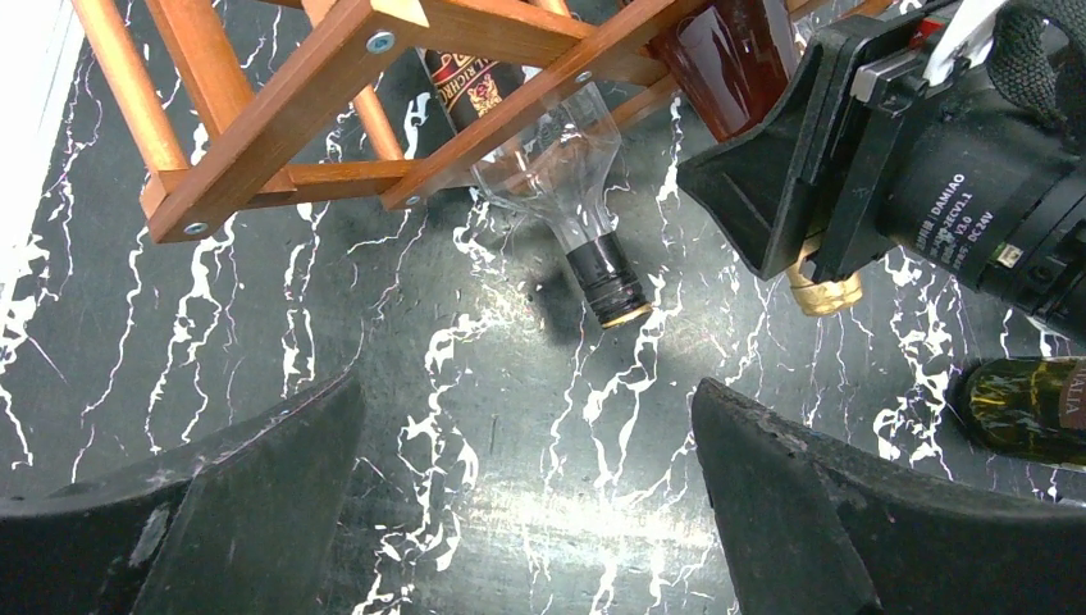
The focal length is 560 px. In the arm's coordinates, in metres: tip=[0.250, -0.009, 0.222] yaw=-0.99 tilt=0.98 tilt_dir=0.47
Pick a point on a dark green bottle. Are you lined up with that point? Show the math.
Dark green bottle: at (1023, 393)
Spot straight below the gripper: (474, 371)
Error right in the image ≈ 0.359 m
Error up in the image ≈ -0.016 m
Image right, in the arm's axes = (cos(yaw), sin(yaw)) = (cos(-0.99), sin(-0.99)) = (0.549, -0.836)
Image up, in the arm's axes = (-sin(yaw), cos(yaw)) = (0.836, 0.549)
Move = error right × image right + error up × image up = 0.359 × (0.549, -0.836) + (-0.016) × (0.836, 0.549) = (0.184, -0.309) m
Goal = tip + move = (0.250, -0.009) + (0.184, -0.309) = (0.434, -0.318) m
Distance to move = √(0.184² + (-0.309)²) = 0.360 m
Lined up (within 0.02 m)? 0.360 ≥ 0.02, so no
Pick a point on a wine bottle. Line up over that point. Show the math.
Wine bottle: at (541, 176)
Spot straight below the gripper: (474, 371)
Error right in the image ≈ 0.025 m
Error up in the image ≈ 0.094 m
Image right, in the arm's axes = (cos(yaw), sin(yaw)) = (cos(-0.99), sin(-0.99)) = (0.549, -0.836)
Image up, in the arm's axes = (-sin(yaw), cos(yaw)) = (0.836, 0.549)
Move = error right × image right + error up × image up = 0.025 × (0.549, -0.836) + 0.094 × (0.836, 0.549) = (0.092, 0.031) m
Goal = tip + move = (0.250, -0.009) + (0.092, 0.031) = (0.342, 0.022) m
Distance to move = √(0.092² + 0.031²) = 0.097 m
Already lined up (within 0.02 m)? 0.097 ≥ 0.02, so no
